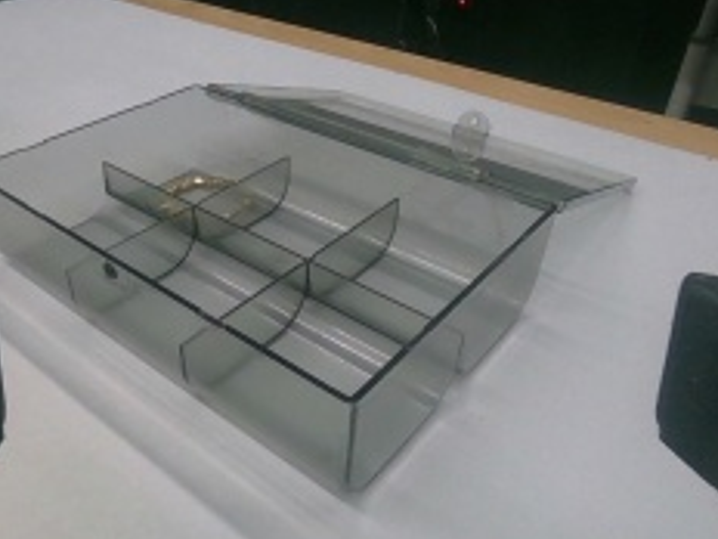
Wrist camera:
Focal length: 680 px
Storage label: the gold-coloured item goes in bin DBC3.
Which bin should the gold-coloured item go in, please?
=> The gold-coloured item should go in bin DBC3.
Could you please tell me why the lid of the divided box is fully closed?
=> The lid isn't closed; it is swung open at the back of the box.
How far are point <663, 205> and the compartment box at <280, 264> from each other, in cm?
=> 20.0 cm
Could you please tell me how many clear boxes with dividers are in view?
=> Just one.
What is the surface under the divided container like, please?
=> A white tabletop.
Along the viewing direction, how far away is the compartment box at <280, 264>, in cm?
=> 25.5 cm
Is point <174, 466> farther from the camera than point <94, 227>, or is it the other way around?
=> point <94, 227>
